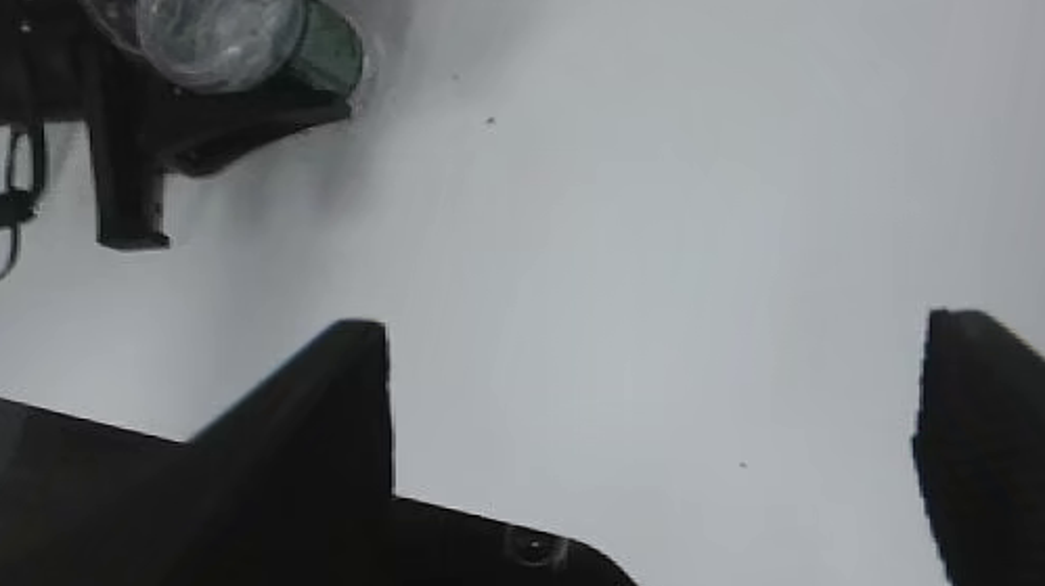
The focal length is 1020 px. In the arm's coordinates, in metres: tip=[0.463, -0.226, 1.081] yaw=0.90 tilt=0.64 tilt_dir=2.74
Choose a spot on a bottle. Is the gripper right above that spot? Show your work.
Bottle: at (216, 9)
Where the gripper would land: (789, 381)
Error right in the picture ≈ -0.189 m
Error up in the picture ≈ 0.130 m
Picture right, in the arm's axes = (cos(yaw), sin(yaw)) = (cos(0.90), sin(0.90)) = (0.622, 0.783)
Picture up, in the arm's axes = (-sin(yaw), cos(yaw)) = (-0.783, 0.622)
Move = error right · picture right + error up · picture up = -0.189 · (0.622, 0.783) + 0.130 · (-0.783, 0.622) = (-0.219, -0.067) m
New position = tip + move = (0.463, -0.226) + (-0.219, -0.067) = (0.244, -0.293) m
Length of the move = √((-0.219)² + (-0.067)²) = 0.229 m
Lined up (within 0.02 m)? 0.229 ≥ 0.02, so no
